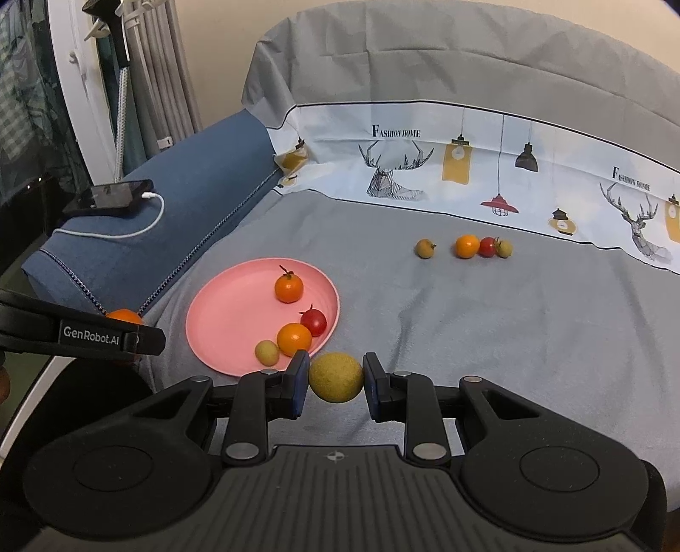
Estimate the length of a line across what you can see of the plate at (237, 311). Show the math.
True span ≈ 19.9 cm
Edge pixels: (186, 335), (337, 291)
Span in pixels = √((337 − 186)² + (335 − 291)²) = 157 px
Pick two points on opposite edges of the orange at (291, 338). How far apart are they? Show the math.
True span ≈ 3.9 cm
Edge pixels: (277, 344), (310, 332)
Span in pixels = √((310 − 277)² + (344 − 332)²) = 35 px
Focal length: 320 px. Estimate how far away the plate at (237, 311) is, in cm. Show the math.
Depth = focal length × true span / span in pixels = 320 × 19.9 / 157 = 40.6 cm
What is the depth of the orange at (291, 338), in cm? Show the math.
Depth = focal length × true span / span in pixels = 320 × 3.9 / 35 = 35.7 cm
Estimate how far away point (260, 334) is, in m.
0.382
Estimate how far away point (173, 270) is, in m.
0.433
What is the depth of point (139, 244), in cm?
36.4
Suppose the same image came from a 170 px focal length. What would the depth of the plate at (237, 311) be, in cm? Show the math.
Depth = focal length × true span / span in pixels = 170 × 19.9 / 157 = 21.5 cm
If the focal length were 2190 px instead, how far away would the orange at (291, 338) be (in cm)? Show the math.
Depth = focal length × true span / span in pixels = 2190 × 3.9 / 35 = 244.0 cm
